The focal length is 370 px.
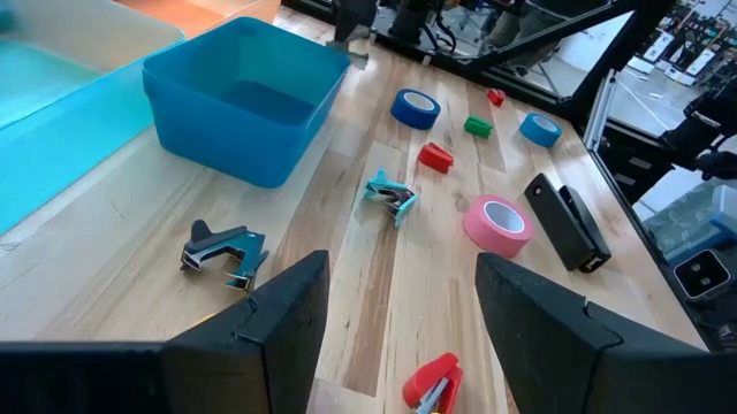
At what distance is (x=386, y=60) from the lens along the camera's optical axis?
0.641 meters

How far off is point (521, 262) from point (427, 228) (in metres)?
0.097

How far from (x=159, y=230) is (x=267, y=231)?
0.072 meters

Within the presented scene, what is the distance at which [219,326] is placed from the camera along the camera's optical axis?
64 mm

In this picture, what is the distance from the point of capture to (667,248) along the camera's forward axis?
43.7cm

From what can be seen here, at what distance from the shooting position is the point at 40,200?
0.231 m

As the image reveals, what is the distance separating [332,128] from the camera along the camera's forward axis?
421 mm

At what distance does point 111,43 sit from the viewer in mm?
338

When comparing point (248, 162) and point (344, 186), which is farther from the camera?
point (344, 186)

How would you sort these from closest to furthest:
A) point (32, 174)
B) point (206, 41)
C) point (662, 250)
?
point (32, 174), point (206, 41), point (662, 250)

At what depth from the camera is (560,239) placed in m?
0.386

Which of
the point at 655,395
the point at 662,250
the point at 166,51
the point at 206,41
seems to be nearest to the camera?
the point at 655,395

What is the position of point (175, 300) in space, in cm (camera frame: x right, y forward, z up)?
(-11.5, 21.9, -5.4)

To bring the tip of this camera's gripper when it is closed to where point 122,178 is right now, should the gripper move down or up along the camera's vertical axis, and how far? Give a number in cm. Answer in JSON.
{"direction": "up", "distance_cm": 4.2}

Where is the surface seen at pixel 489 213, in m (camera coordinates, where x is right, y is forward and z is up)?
(0.116, 0.363, -0.003)

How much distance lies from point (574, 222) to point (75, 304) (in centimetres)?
41.0

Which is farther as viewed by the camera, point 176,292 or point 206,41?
point 206,41

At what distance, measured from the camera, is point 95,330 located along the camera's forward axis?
7.61 inches

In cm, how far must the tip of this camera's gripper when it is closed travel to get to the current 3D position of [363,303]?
16.0

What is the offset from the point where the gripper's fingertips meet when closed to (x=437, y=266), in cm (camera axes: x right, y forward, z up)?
(4.5, 20.5, -2.8)

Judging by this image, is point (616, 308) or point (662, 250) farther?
point (662, 250)

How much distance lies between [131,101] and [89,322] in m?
0.167

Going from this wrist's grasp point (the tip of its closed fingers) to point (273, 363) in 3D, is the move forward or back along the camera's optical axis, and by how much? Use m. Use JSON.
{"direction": "back", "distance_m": 0.047}

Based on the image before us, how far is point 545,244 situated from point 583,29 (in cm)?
45.8

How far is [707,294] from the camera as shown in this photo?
1.228 ft

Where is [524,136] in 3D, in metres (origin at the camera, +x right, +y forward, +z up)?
(0.246, 0.596, 0.119)

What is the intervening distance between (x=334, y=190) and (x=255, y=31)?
20.8cm
